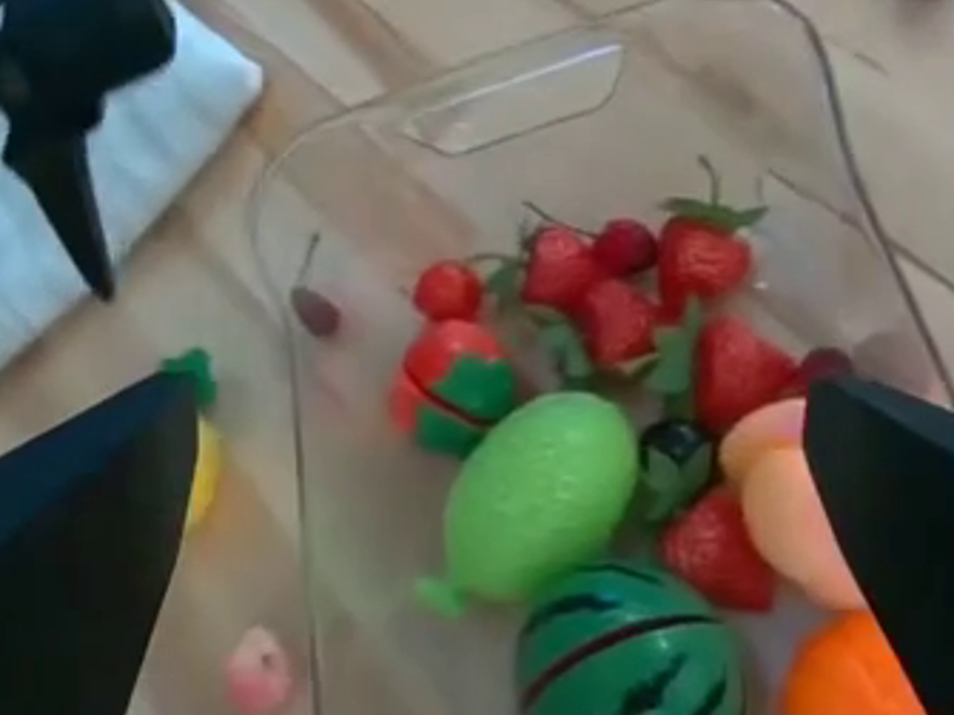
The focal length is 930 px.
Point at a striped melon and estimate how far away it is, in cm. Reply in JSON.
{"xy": [630, 665], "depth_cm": 22.7}
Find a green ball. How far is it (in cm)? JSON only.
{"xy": [536, 491], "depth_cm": 27.2}
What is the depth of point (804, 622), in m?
0.268
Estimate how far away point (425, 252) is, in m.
0.379
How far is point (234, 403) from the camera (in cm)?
38.0
